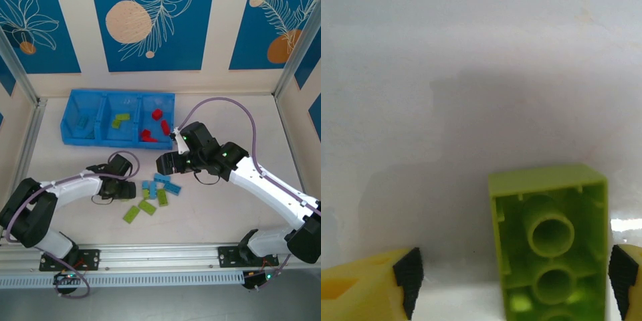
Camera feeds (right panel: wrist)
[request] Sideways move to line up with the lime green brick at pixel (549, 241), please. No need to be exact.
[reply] Right by 1 cm
